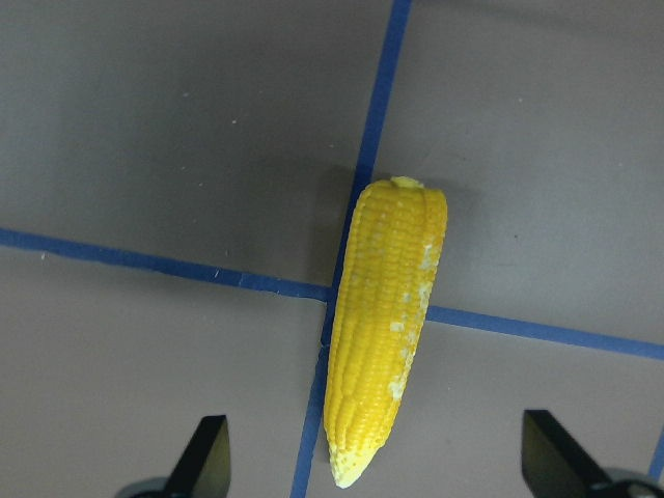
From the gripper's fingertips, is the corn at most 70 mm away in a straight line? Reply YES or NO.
NO
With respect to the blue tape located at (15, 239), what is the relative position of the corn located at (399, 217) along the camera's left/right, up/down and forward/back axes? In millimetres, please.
right by 216 mm, up by 10 mm, back by 41 mm
